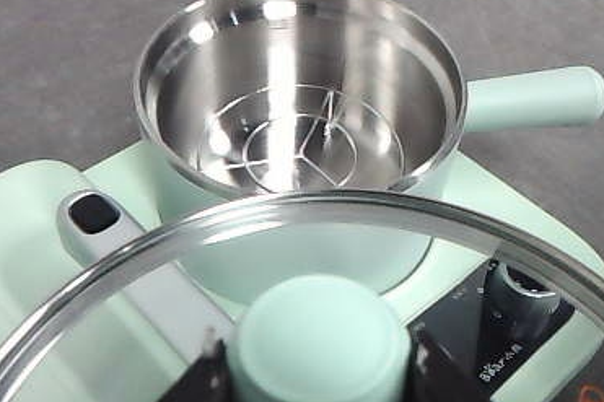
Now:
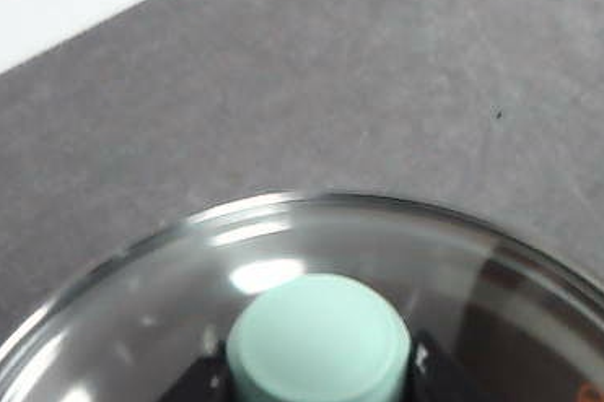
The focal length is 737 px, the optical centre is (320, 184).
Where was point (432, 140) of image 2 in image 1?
out of view
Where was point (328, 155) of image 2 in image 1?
hidden
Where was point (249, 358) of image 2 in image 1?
moved
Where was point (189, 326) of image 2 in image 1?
[239, 16]
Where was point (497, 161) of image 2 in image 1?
[437, 15]
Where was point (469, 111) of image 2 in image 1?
out of view
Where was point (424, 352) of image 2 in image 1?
on the gripper
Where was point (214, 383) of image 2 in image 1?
on the gripper
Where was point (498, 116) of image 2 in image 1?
out of view
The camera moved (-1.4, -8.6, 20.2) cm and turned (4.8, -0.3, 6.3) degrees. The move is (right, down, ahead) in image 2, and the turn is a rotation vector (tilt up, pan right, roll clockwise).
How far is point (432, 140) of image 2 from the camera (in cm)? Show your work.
Match in image 1: out of view, so can't triangulate
Depth: about 44.2 cm
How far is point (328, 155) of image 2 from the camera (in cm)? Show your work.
Match in image 1: hidden, so can't triangulate
Depth: about 43.6 cm
